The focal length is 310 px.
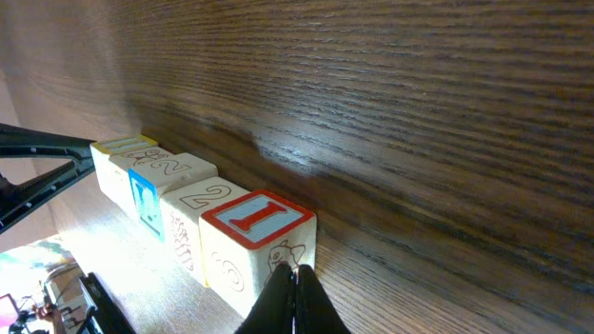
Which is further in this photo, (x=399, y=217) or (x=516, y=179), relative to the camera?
(x=399, y=217)

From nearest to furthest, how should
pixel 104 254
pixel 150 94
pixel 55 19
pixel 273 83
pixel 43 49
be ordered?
pixel 273 83, pixel 150 94, pixel 55 19, pixel 43 49, pixel 104 254

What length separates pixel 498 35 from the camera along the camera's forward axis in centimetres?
6.2

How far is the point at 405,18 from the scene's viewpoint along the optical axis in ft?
0.24

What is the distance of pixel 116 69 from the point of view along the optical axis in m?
0.21

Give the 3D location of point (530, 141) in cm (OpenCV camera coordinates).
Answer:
(4.7, -0.5, 6.3)

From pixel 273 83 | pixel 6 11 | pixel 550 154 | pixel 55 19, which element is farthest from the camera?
pixel 6 11

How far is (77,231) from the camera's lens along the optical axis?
1.725 feet

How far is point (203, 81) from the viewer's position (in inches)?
5.41

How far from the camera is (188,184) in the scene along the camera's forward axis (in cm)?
13.8

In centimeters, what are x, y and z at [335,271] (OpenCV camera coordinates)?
(1.4, 3.8, 11.1)

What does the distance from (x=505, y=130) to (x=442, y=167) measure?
16mm

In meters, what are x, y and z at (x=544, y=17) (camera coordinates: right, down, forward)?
(0.045, -0.027, 0.056)

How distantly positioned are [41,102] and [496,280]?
1.888 ft

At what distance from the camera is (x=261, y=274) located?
94mm

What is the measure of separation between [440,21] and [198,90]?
0.354ft

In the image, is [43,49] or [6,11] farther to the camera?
[6,11]

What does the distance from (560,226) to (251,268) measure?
0.07 m

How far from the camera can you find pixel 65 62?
0.963 ft

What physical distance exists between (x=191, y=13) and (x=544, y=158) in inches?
5.24

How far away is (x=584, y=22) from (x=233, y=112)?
106mm

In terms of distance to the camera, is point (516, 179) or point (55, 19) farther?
point (55, 19)

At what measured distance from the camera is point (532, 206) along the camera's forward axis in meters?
0.07
